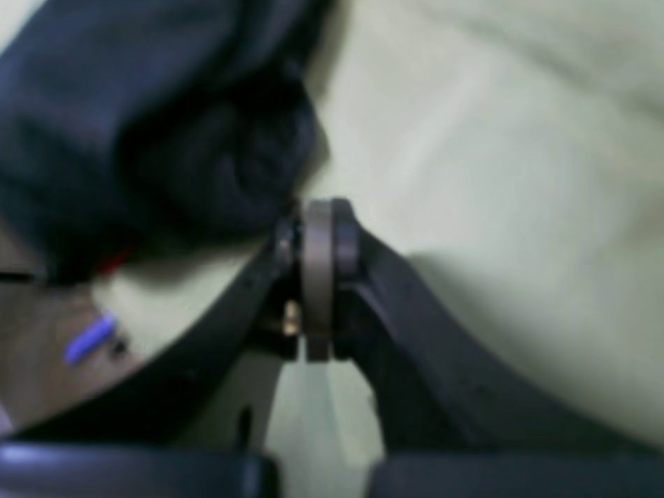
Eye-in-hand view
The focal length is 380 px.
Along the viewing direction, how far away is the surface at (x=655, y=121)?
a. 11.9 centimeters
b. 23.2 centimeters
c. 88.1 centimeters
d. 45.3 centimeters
a
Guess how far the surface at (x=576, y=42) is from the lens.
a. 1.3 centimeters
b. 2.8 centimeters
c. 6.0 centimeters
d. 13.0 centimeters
d
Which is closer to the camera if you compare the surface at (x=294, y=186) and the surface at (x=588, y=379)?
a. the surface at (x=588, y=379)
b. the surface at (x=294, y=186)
a
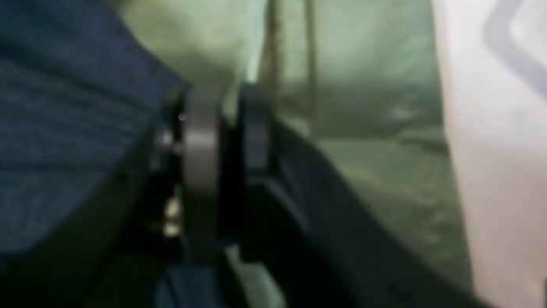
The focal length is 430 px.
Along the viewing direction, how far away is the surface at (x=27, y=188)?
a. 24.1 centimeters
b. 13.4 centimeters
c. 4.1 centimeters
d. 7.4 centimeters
b
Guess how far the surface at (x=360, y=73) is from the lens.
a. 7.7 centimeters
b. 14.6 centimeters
b
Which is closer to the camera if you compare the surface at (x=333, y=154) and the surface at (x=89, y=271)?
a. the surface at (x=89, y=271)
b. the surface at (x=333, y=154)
a
